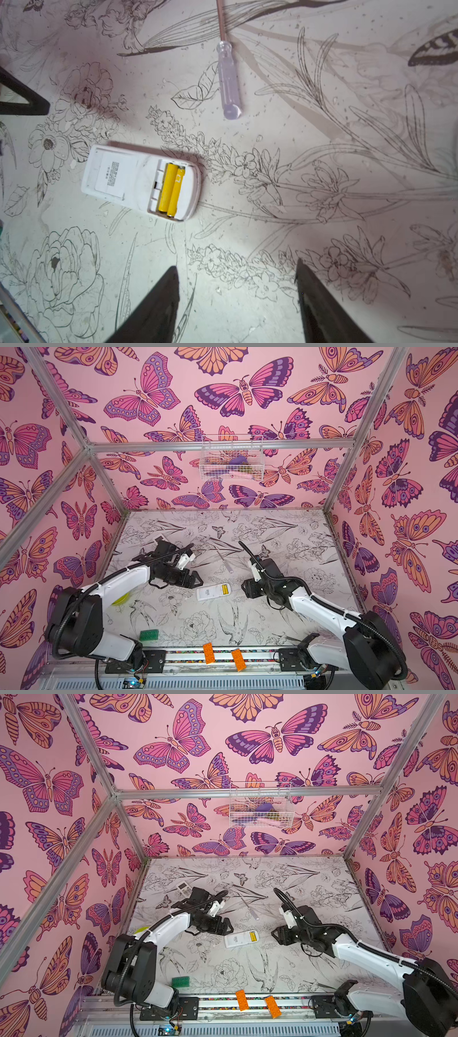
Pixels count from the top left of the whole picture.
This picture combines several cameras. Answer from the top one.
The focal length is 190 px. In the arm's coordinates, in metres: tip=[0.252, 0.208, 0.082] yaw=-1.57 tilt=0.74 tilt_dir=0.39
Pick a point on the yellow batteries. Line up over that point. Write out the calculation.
Yellow batteries: pixel (168, 190)
Spot straight below the gripper: (263, 249)
Error right in the image ≈ -0.086 m
Error up in the image ≈ 0.048 m
Image right, in the arm's axes = (cos(yaw), sin(yaw)) = (cos(-1.57), sin(-1.57)) = (0.001, -1.000)
Image up, in the arm's axes = (-sin(yaw), cos(yaw)) = (1.000, 0.001)
Move = error right × image right + error up × image up = -0.086 × (0.001, -1.000) + 0.048 × (1.000, 0.001) = (0.048, 0.086) m
New position = tip + move = (0.252, 0.208) + (0.048, 0.086) = (0.300, 0.294) m
Distance to move = √(0.048² + 0.086²) = 0.098 m
Already lined up (within 0.02 m)? 0.098 ≥ 0.02, so no
